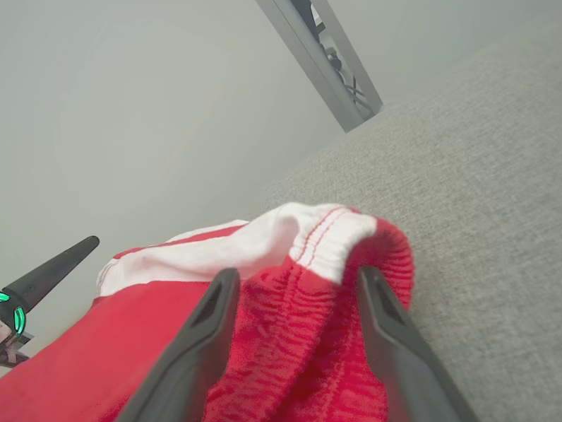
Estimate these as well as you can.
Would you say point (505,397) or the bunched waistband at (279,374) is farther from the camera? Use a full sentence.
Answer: Of point (505,397) and the bunched waistband at (279,374), the more distant from the viewpoint is the bunched waistband at (279,374).
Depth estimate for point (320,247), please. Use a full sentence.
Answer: The estimated depth of point (320,247) from the camera is 10.2 cm.
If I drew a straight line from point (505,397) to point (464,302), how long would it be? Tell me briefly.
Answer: Point (505,397) and point (464,302) are 2.9 cm apart.
